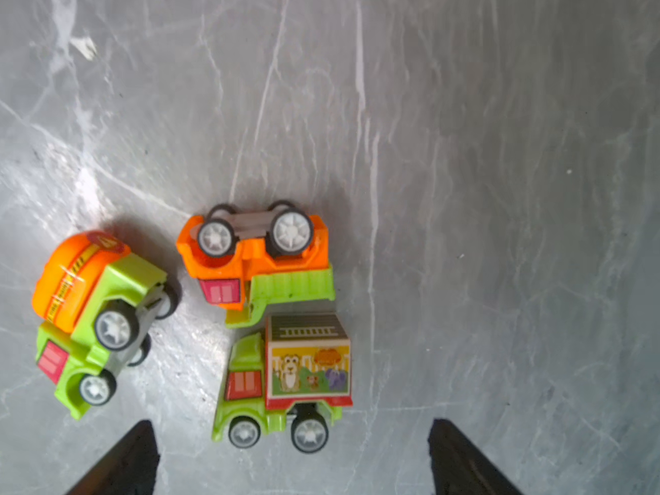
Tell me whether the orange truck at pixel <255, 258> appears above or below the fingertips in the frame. In the frame, the orange truck at pixel <255, 258> is above the fingertips.
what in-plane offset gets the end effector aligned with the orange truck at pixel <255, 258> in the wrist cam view Shift 1.3 centimeters to the left and 3.7 centimeters up.
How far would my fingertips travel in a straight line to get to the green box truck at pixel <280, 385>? Estimated at 2.2 centimeters.
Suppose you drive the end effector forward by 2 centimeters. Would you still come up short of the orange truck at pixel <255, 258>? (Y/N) Y
